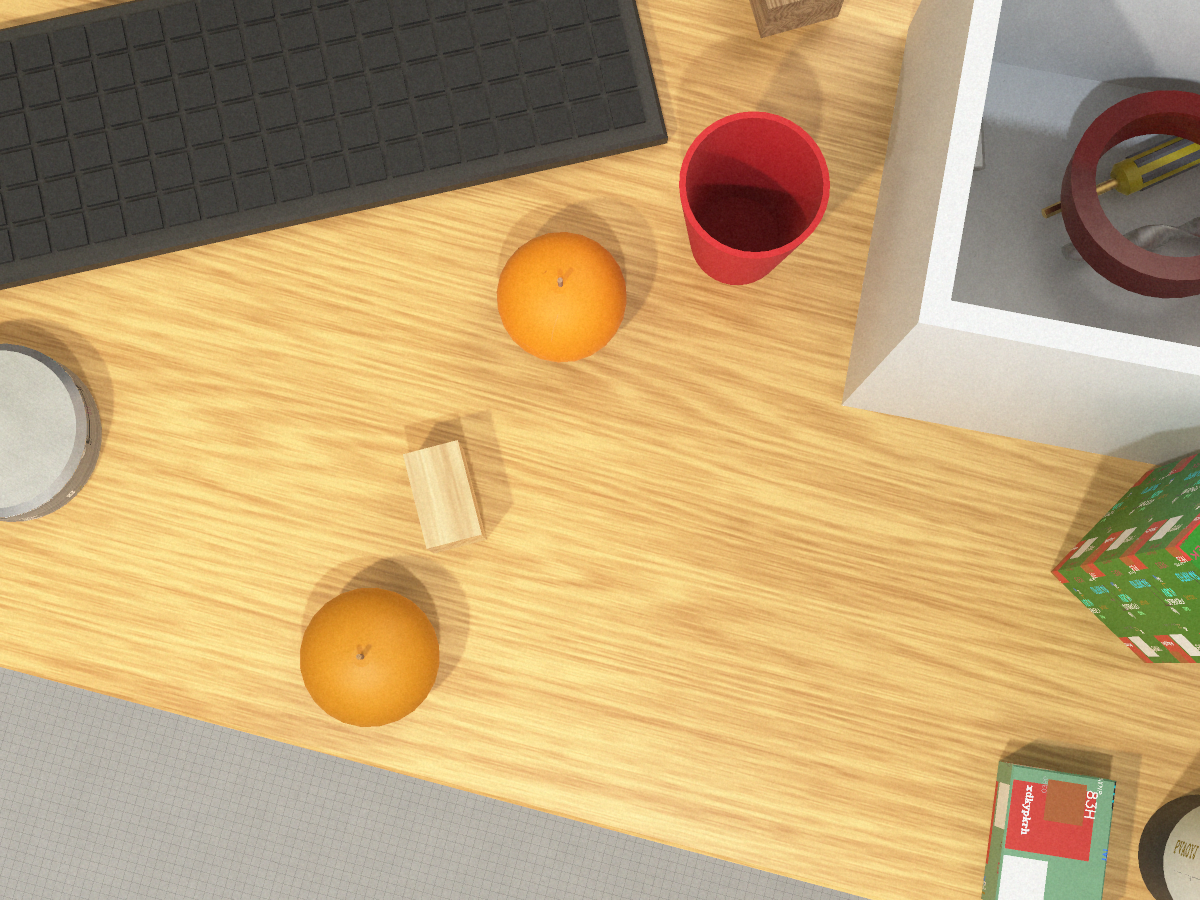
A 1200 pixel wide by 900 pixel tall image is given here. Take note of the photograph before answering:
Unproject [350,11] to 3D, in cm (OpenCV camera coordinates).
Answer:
(-12.6, -22.2, 91.2)

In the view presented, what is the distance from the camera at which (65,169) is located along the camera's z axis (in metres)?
0.901

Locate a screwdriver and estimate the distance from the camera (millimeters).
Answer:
[1146,168], 898 millimeters

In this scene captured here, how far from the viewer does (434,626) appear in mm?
891

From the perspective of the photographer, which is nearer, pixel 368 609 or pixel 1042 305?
pixel 368 609

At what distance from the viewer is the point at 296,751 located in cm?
180.0

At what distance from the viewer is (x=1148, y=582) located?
77.0cm

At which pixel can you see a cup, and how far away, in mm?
(751, 194), 906 mm

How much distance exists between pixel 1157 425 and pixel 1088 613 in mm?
131

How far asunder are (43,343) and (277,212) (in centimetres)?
13.6

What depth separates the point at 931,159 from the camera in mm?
738

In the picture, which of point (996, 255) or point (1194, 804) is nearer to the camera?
point (1194, 804)

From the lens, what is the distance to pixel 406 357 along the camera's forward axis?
0.907 meters

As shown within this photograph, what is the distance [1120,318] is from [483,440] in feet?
1.070

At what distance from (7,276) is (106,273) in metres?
0.048

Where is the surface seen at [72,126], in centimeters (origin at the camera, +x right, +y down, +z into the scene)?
(-26.5, -16.2, 90.4)

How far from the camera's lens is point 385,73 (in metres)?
0.907

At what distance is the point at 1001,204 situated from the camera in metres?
0.914

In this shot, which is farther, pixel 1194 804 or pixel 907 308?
pixel 1194 804
